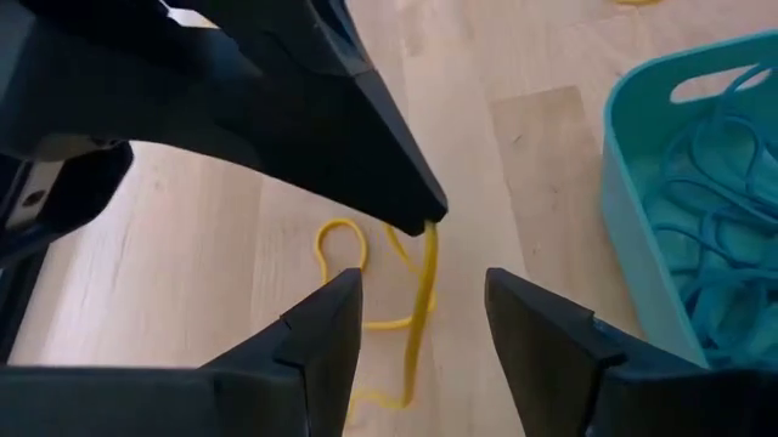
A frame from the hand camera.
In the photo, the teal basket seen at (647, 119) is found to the right of the gripper.
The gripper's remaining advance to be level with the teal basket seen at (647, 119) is 0.065 meters.
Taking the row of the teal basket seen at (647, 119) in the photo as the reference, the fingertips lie below it.
